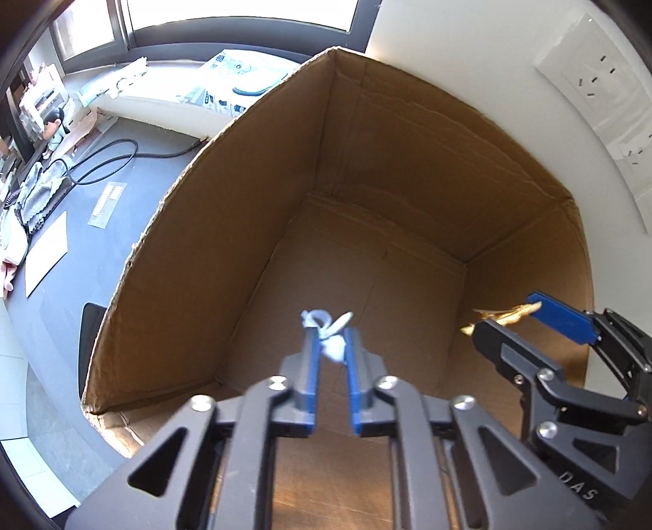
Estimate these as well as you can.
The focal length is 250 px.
What's the depth to the spot at pixel 462,372, in millimetres? The spot at pixel 462,372 is at a depth of 247 mm.
If I'm looking through this camera, how far away is the spot at pixel 441,272, in millimetres? From the lens, the spot at pixel 441,272 is about 329 mm away.
From where this photo was taken, how far away is the spot at pixel 185,201, in millimetres? In camera coordinates, the spot at pixel 185,201 has a depth of 99 mm.
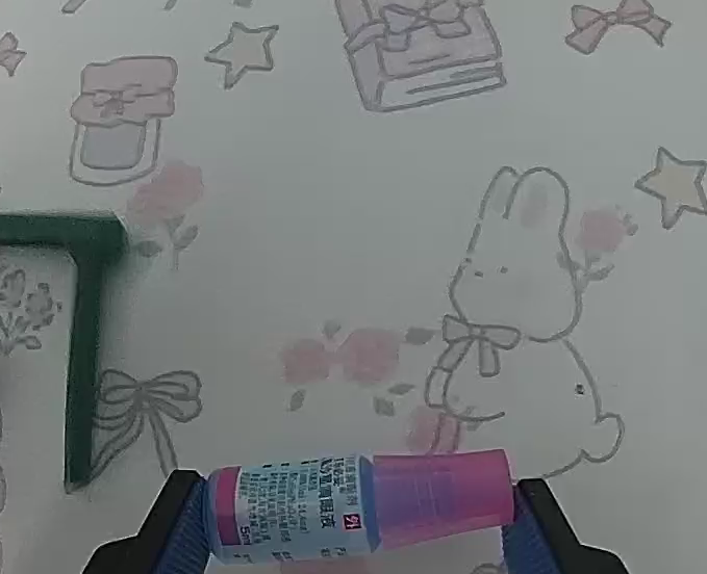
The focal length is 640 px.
What's the depth to the spot at pixel 286,341, in millimetres? The spot at pixel 286,341 is at a depth of 149 mm.
If I'm looking through this camera, how far away is the spot at pixel 569,187, in millimetres? From the lens, the spot at pixel 569,187 is about 144 mm away.
From where this photo was taken, how far away is the spot at pixel 116,342, in millimetres? In camera coordinates, the spot at pixel 116,342 has a depth of 155 mm.
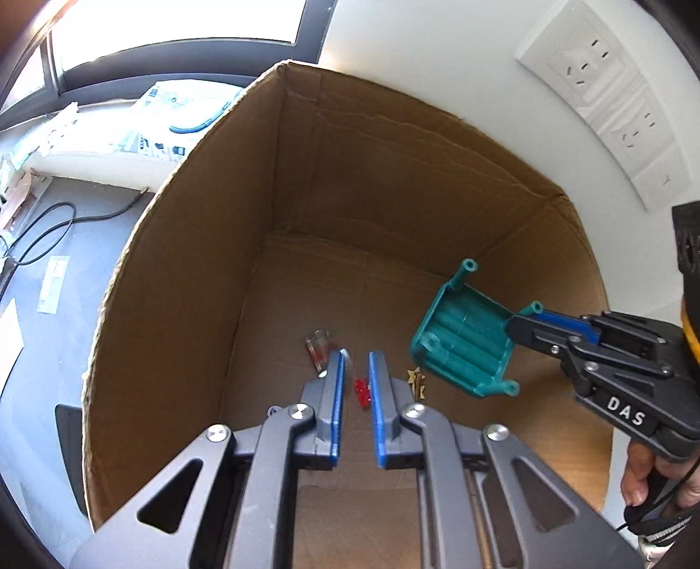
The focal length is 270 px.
What's the depth to the spot at pixel 321,194, in millimetres? The spot at pixel 321,194 is at a depth of 257 mm.
If I'm looking through this camera, how far away is the spot at pixel 316,193, in millimetres? From the lens, the spot at pixel 316,193 is about 255 mm away.
From where this photo was taken, how far away is the spot at pixel 231,137, in millimetres? In camera coordinates, the spot at pixel 231,137 has a depth of 119 mm.
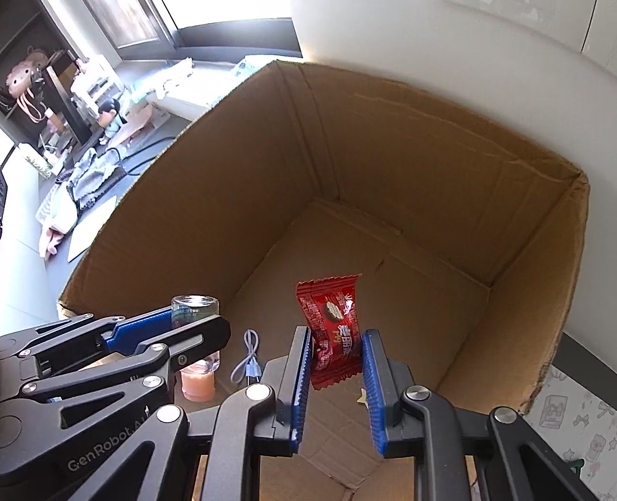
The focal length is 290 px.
What's the depth to the spot at pixel 318,123, in millimetres? The spot at pixel 318,123 is at a depth of 279 mm.
If I'm looking through this camera, how far away is the spot at pixel 575,300, in millimetres? From the lens, the spot at pixel 575,300 is about 197 mm away.
From where this photo was taken, how far away is the spot at pixel 526,253, in millimetres? In camera coordinates, the spot at pixel 526,253 has a depth of 194 mm.
